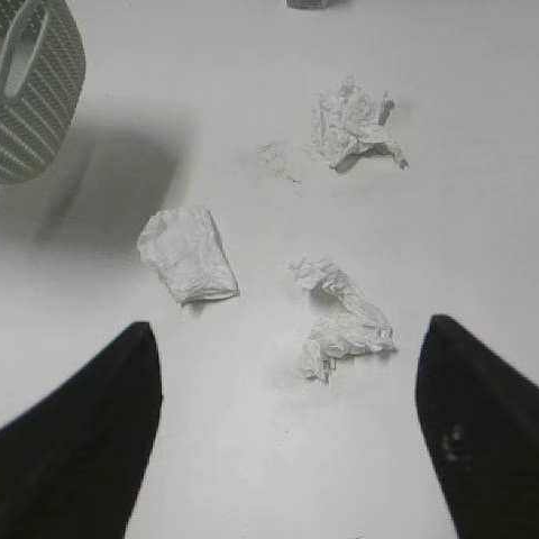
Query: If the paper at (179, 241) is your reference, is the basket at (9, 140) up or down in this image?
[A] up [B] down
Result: [A] up
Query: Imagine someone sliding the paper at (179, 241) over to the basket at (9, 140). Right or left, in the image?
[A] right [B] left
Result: [B] left
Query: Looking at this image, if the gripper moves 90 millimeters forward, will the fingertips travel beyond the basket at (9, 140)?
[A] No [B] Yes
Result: [A] No
